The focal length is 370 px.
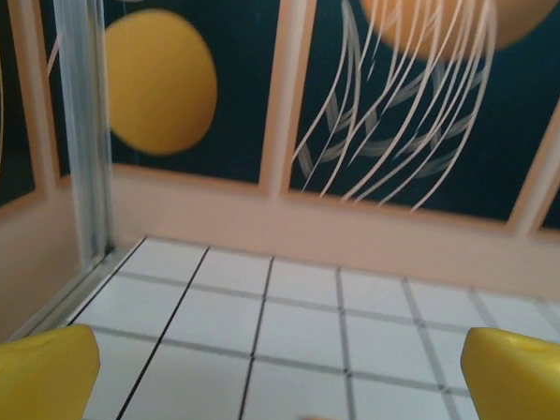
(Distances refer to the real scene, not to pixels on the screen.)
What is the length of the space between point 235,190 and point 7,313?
305 millimetres

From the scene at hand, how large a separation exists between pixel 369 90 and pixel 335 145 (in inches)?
3.14

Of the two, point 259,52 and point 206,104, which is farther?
point 206,104

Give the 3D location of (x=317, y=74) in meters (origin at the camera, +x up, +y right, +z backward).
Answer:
(0.167, 0.047, -0.458)

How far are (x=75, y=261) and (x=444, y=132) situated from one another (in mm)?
534

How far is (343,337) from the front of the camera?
0.427m

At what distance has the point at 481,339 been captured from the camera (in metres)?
0.087

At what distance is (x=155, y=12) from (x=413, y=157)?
1.218ft

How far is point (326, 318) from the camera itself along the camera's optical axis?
0.454 m

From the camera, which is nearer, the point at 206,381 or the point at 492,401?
the point at 492,401

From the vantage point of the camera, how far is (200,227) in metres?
0.557

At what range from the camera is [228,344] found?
15.54 inches

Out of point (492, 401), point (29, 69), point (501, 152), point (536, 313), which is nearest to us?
point (492, 401)

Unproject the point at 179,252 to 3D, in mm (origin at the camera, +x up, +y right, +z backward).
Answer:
(-63, -149, -546)

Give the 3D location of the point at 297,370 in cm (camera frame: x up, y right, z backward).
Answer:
(-16.3, 1.7, -37.4)

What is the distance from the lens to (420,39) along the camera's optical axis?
1.418 feet

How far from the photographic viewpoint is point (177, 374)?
13.82 inches

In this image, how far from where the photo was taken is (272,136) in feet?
1.620

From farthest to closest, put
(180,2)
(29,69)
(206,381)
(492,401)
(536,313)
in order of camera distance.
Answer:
(536,313), (180,2), (29,69), (206,381), (492,401)

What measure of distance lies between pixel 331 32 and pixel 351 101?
3.33 inches

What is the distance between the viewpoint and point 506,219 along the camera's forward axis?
51.0 cm

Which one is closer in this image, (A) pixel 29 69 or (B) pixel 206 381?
(B) pixel 206 381

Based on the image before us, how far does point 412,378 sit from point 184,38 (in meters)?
0.469
